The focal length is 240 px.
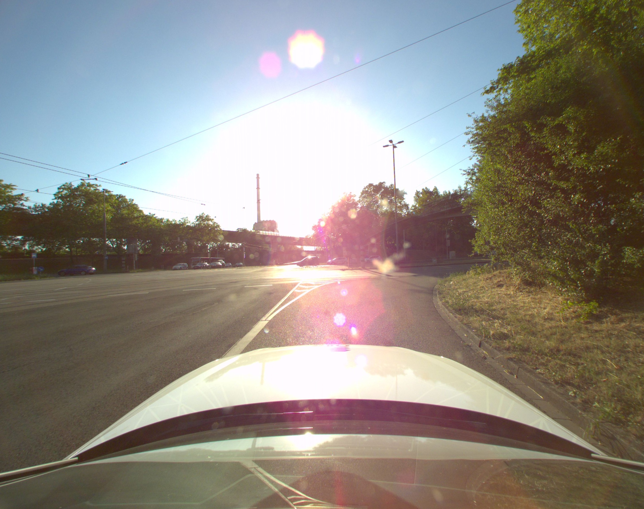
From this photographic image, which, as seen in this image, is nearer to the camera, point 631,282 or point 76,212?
point 631,282

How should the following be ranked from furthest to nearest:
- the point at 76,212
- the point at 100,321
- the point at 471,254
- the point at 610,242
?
the point at 76,212 → the point at 471,254 → the point at 100,321 → the point at 610,242

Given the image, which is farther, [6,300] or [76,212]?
[76,212]

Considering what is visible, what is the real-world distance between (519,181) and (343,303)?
17.9 ft

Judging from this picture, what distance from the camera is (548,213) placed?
4848 mm

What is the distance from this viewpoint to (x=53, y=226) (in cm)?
4707

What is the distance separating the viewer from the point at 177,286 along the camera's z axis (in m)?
14.6

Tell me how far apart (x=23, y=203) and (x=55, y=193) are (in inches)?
240

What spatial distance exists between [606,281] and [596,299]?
0.61m

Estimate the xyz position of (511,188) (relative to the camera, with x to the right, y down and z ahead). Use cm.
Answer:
(442, -152, 574)

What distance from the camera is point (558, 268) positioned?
503 cm

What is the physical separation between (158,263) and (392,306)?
73180mm

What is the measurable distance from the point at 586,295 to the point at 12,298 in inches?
801

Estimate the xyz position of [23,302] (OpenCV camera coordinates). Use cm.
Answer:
(-1244, 200, 989)

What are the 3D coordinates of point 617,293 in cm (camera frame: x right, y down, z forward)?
(546, 76, 453)

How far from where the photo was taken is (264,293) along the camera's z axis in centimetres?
1041

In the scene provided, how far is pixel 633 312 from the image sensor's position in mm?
3866

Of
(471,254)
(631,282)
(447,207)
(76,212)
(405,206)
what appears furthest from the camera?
(405,206)

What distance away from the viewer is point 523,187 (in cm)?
521

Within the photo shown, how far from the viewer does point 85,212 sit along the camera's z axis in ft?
150

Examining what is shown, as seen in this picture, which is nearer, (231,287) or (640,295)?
(640,295)

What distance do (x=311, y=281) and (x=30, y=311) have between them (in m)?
11.1

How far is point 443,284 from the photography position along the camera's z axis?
11002mm
